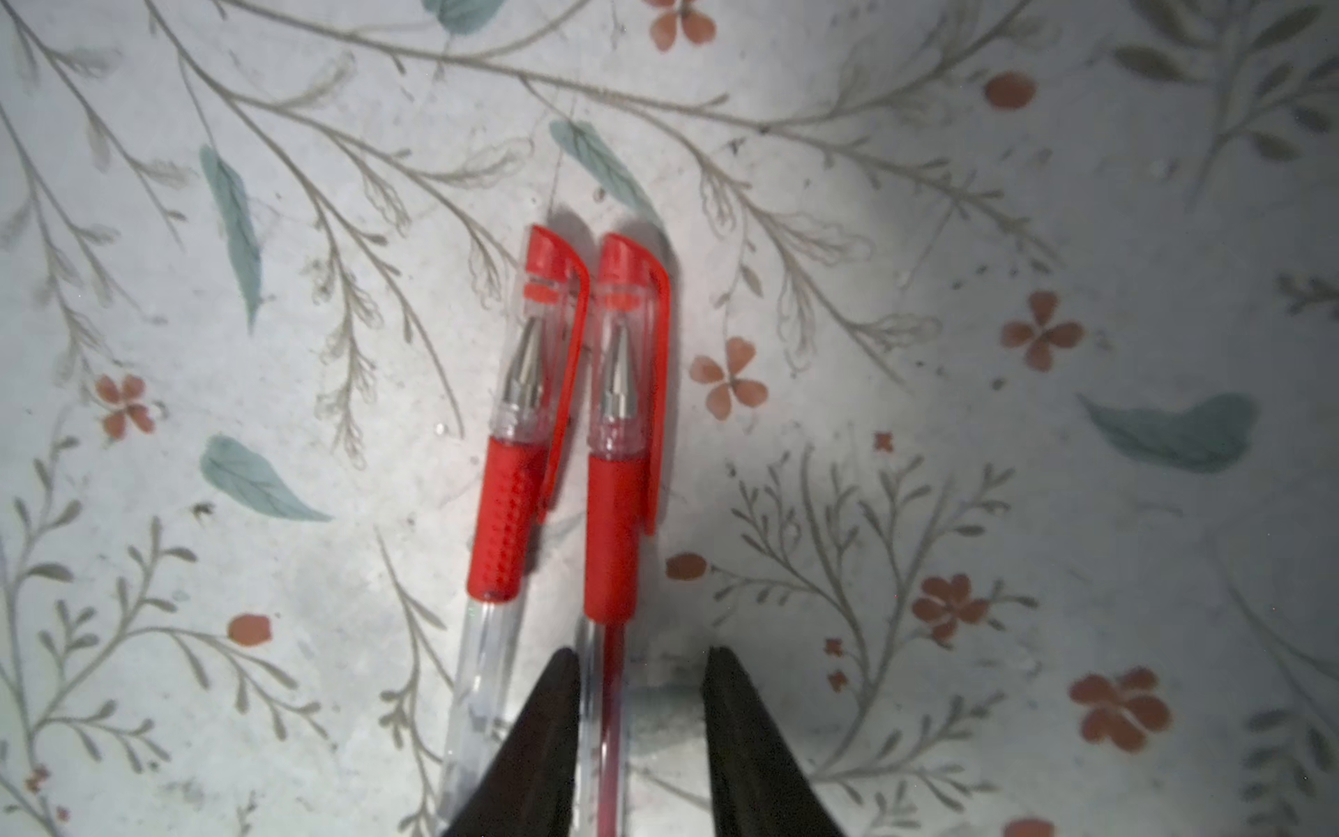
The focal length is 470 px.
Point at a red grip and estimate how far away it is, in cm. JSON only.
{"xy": [513, 469], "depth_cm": 8.7}
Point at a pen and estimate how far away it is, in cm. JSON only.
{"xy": [546, 312], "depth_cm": 8.6}
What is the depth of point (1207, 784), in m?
0.087
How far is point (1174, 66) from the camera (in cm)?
7.6
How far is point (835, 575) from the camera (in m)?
0.090
